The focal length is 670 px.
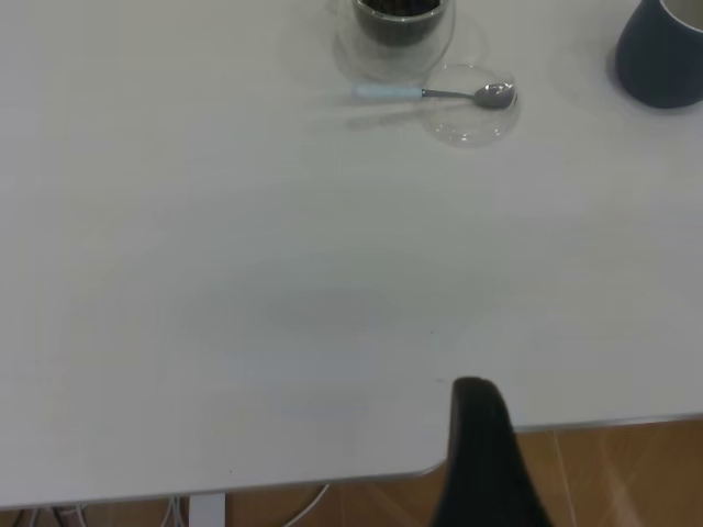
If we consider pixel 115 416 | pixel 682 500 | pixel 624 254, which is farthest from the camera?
pixel 682 500

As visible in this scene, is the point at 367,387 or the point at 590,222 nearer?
the point at 367,387

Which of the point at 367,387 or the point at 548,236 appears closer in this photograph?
the point at 367,387

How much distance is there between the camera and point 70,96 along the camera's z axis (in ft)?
1.891

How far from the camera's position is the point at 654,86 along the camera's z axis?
22.10 inches

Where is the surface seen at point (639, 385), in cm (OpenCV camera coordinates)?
(20.0, 8.2, 48.4)

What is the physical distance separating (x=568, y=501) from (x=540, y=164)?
34.12 inches

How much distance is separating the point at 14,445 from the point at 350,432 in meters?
0.225

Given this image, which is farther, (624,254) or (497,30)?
(497,30)

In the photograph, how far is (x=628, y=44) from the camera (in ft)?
1.849

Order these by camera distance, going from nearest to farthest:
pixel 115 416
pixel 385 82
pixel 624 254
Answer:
pixel 115 416, pixel 624 254, pixel 385 82

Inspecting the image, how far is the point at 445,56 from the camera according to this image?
1.985 feet

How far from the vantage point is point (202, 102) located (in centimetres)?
57.8

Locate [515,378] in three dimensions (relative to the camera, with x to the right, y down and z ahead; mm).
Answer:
(112, 77, 484)

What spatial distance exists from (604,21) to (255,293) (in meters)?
0.412

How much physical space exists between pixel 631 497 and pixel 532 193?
0.906 m

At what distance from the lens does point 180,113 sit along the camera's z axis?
572 mm

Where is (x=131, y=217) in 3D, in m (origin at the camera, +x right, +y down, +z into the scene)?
(-0.178, -0.042, 0.529)

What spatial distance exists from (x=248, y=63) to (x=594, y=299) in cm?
35.4

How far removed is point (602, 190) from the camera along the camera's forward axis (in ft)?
1.812

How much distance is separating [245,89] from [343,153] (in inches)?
4.19

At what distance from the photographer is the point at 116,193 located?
53.8 centimetres

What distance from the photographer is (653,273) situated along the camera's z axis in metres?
0.522
